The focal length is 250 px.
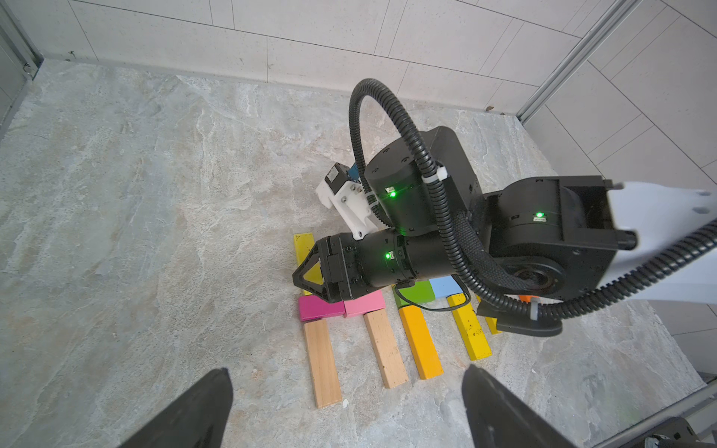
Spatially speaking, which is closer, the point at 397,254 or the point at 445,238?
the point at 445,238

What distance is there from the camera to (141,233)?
0.320 metres

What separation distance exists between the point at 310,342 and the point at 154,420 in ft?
0.834

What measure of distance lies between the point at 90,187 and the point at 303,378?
0.361m

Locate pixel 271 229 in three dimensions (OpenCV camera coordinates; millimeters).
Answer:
(-113, -7, 368)

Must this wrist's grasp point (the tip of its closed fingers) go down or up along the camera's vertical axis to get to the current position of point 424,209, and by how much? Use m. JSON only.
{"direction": "up", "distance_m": 0.068}

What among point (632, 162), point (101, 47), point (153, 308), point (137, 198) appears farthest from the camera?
point (632, 162)

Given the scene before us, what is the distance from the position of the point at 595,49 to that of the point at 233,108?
867mm

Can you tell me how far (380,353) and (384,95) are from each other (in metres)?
0.283

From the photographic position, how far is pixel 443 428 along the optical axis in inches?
12.13

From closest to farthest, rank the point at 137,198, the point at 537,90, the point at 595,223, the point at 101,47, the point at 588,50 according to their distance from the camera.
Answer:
the point at 595,223 < the point at 137,198 < the point at 101,47 < the point at 588,50 < the point at 537,90

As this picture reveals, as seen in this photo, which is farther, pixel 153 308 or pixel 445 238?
pixel 153 308

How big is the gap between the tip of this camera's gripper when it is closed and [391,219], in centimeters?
12.7

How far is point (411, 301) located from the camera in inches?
14.37

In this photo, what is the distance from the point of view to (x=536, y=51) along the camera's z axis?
0.622 m

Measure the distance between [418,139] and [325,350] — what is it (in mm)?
254

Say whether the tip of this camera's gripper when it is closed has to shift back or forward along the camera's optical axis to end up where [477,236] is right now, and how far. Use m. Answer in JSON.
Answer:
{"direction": "forward", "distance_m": 0.076}

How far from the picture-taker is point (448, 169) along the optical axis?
0.161 meters

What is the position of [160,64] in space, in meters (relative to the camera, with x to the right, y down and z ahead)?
(-0.358, -0.306, 0.478)

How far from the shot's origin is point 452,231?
0.539 ft

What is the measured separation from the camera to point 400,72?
0.594 m

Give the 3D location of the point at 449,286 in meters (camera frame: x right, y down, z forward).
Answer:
(0.162, 0.078, 0.401)

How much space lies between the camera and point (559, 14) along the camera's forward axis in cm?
56.0

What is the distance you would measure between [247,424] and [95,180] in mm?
353

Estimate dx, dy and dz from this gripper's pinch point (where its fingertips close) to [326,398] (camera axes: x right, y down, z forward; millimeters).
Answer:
(-24, 123, 189)

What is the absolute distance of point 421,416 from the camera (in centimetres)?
30.8

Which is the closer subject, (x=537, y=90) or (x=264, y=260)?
(x=264, y=260)
